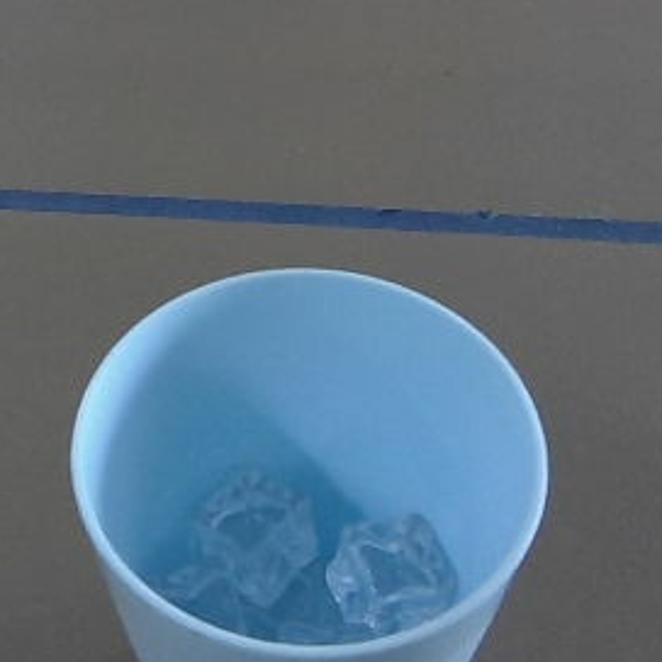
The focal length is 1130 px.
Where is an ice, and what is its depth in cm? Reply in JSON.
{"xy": [390, 578], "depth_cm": 22.1}
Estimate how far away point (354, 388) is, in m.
0.22
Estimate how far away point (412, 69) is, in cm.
41.3
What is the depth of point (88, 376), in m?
0.31
